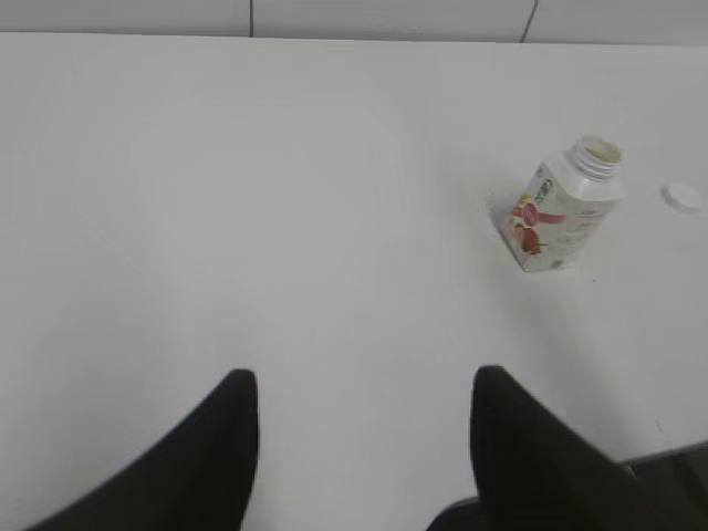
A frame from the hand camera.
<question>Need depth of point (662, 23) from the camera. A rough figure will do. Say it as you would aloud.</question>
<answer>six hundred ninety-six millimetres</answer>
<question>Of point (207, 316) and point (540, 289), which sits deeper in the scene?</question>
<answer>point (540, 289)</answer>
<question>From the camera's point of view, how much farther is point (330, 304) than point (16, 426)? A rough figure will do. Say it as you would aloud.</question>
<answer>eighty-two millimetres</answer>
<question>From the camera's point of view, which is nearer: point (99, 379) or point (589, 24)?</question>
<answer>point (99, 379)</answer>
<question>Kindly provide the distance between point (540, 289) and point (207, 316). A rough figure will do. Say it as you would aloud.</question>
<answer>two hundred forty millimetres</answer>
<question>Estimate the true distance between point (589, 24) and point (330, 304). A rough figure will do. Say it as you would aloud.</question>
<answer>five hundred thirty-seven millimetres</answer>
